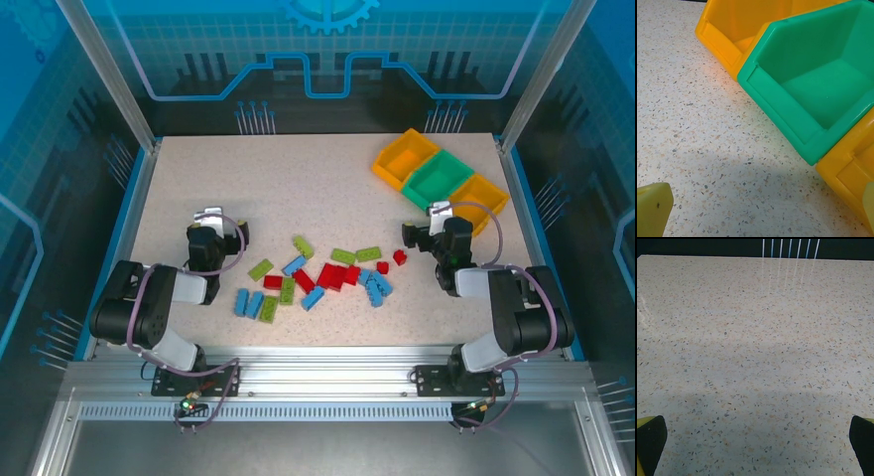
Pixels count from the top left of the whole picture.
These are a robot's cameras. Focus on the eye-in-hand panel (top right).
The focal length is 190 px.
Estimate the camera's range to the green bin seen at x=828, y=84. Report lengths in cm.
I'd say 24.7 centimetres.
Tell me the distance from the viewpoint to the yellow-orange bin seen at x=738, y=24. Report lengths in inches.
It's roughly 11.4 inches from the lens.
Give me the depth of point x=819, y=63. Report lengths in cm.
Somewhere near 25.6 centimetres.
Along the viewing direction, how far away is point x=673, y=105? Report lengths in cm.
Its depth is about 22.9 centimetres.
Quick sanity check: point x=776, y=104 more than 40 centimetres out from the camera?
no
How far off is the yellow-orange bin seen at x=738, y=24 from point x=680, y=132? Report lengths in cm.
About 18.6 centimetres.
